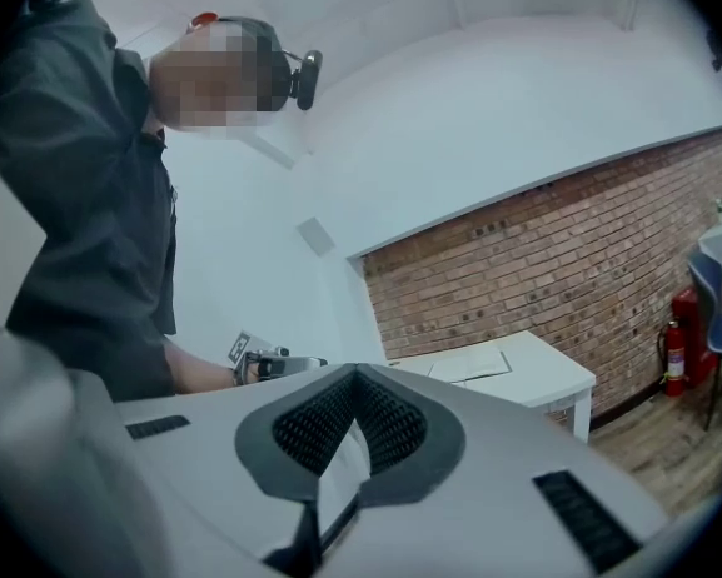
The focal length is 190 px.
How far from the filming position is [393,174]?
97.8 cm

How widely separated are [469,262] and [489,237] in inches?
7.00

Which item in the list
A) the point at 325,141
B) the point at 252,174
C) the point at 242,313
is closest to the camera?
the point at 242,313

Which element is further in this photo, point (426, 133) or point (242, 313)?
point (426, 133)

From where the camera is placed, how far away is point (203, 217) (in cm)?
58.3

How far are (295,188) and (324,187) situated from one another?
0.769 feet

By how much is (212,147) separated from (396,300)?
131.7 cm

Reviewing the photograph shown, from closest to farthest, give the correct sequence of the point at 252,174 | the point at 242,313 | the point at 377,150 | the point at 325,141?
1. the point at 242,313
2. the point at 252,174
3. the point at 377,150
4. the point at 325,141

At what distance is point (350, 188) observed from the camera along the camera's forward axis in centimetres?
111.2

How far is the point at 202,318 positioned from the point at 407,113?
156.8 cm

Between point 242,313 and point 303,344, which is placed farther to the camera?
point 303,344

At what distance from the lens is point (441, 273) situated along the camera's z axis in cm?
100.7

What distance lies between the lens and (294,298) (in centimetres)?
89.4

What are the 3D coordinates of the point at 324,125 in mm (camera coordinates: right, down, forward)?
(-312, -1392, 1264)

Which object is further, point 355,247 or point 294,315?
point 355,247

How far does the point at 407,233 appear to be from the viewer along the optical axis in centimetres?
97.1

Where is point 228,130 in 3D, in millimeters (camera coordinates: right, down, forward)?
(-753, -876, 713)

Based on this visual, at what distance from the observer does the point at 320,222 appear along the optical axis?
1019mm

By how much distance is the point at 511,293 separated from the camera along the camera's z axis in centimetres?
82.4

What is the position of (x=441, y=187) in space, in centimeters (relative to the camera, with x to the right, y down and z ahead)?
(42.1, -52.6, 85.7)

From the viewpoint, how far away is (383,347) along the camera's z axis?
45.39 inches

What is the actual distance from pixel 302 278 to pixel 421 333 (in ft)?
2.39
